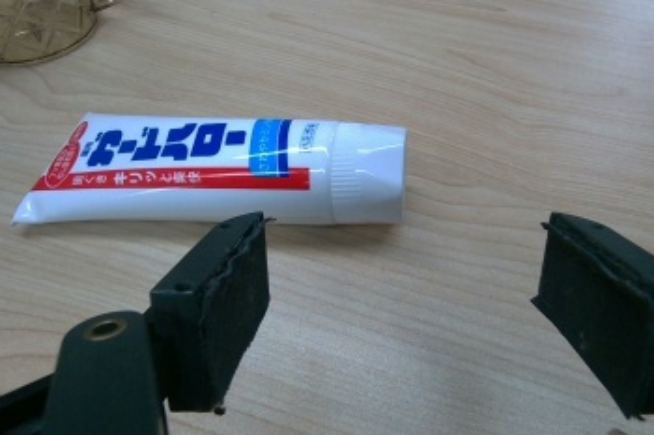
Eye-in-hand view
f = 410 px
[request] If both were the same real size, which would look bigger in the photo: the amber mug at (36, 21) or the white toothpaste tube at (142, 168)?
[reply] the white toothpaste tube
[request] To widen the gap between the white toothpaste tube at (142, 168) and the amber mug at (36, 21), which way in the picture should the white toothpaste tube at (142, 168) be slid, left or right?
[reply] right
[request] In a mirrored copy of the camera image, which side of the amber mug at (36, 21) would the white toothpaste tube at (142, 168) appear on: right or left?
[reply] left
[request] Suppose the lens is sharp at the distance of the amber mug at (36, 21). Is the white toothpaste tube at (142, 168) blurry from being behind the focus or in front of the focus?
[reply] in front of the focus
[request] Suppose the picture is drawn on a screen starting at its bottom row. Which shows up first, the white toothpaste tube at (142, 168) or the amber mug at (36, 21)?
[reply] the white toothpaste tube
